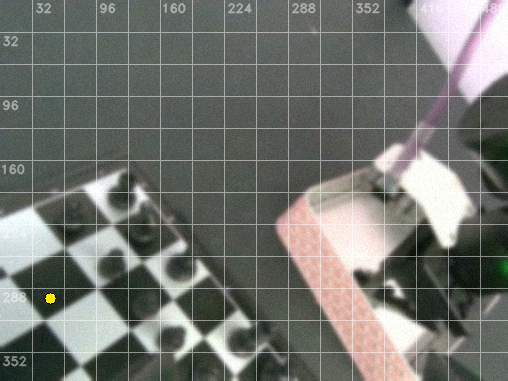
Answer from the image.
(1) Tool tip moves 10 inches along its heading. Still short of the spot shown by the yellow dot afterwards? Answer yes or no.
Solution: no
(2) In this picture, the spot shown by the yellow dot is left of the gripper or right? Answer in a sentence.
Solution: Measured against the claw, the spot shown by the yellow dot lies left.
